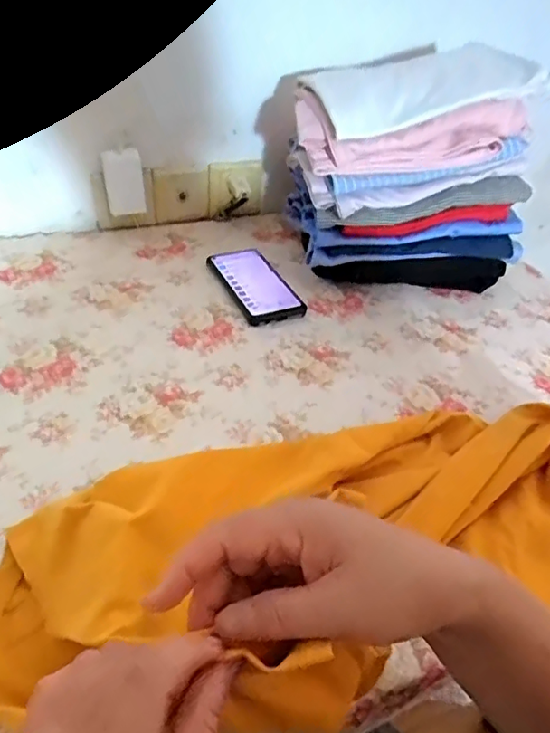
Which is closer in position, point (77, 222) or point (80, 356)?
point (80, 356)

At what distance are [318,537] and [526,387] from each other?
433mm

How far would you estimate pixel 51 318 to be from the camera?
2.016ft

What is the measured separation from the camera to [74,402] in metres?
0.524

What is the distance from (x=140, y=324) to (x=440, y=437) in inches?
14.07

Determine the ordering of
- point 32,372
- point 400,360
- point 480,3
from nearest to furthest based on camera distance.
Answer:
point 32,372 → point 400,360 → point 480,3

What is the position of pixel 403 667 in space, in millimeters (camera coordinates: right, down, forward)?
(87, 203, 360)

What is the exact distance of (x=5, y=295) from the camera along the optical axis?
2.107 feet

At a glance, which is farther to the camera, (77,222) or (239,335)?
(77,222)

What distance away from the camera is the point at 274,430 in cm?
51.8

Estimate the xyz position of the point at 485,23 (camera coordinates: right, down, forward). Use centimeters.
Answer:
(45.3, -73.9, 115.1)

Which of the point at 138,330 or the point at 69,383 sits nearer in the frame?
the point at 69,383

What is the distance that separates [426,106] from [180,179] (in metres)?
0.369

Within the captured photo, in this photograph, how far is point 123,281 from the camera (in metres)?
0.688

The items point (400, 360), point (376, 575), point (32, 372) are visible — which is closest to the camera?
point (376, 575)

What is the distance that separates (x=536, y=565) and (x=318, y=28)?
1.302 m

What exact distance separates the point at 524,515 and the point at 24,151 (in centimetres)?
74.6

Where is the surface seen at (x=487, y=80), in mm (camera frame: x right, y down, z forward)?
(230, -311, 580)

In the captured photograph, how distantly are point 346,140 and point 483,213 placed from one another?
212 mm

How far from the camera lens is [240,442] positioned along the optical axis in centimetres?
50.5

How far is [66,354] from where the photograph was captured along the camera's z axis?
1.873ft

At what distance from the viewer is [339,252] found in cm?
67.9

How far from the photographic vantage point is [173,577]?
0.862 feet
